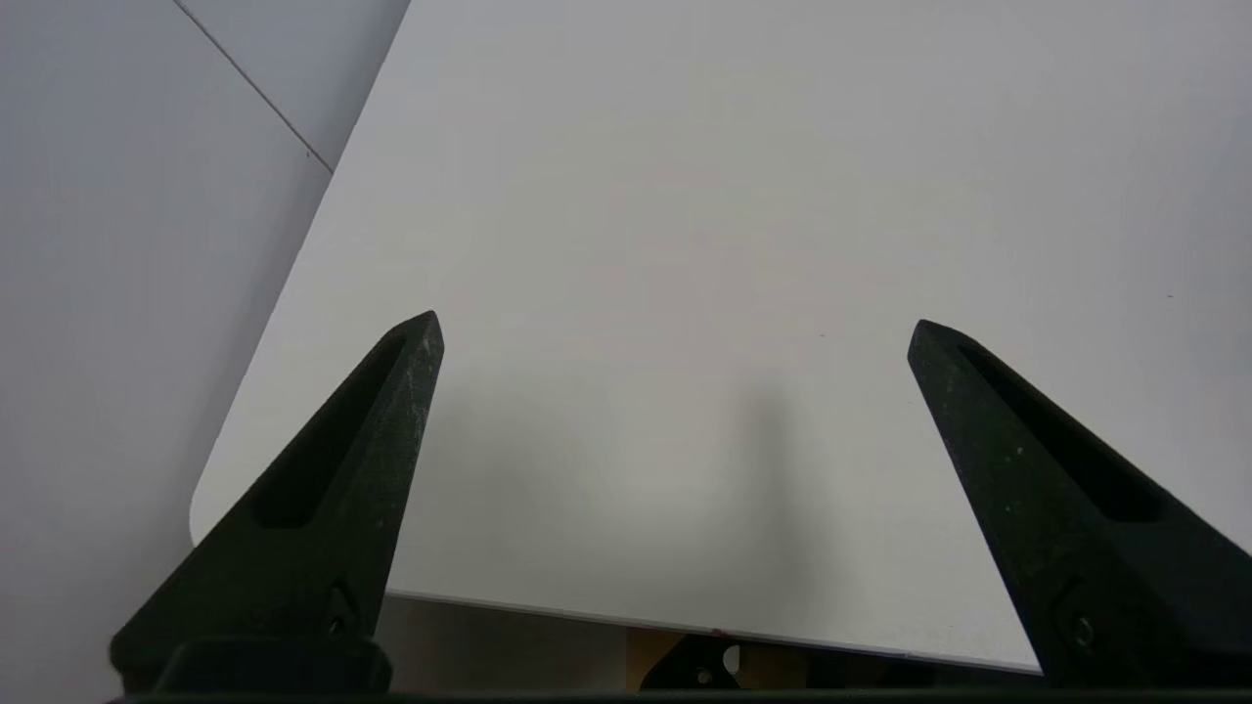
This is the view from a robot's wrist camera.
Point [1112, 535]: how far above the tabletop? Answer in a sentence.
Relative to the tabletop, the height of point [1112, 535] is 0.101 m.
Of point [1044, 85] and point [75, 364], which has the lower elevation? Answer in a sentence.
Of point [1044, 85] and point [75, 364], point [1044, 85] is lower.
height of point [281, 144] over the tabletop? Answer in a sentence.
Relative to the tabletop, the height of point [281, 144] is 0.022 m.
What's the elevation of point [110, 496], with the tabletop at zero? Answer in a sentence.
Point [110, 496] is 0.019 m above the tabletop.
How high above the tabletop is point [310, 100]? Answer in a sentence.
Relative to the tabletop, the height of point [310, 100] is 0.019 m.
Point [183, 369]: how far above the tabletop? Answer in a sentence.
Measured up from the tabletop, point [183, 369] is at 0.016 m.
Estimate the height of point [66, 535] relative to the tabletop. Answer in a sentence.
Relative to the tabletop, the height of point [66, 535] is 0.026 m.
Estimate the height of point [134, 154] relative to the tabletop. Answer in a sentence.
Relative to the tabletop, the height of point [134, 154] is 0.070 m.
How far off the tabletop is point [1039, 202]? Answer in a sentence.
Relative to the tabletop, the height of point [1039, 202] is 0.000 m.
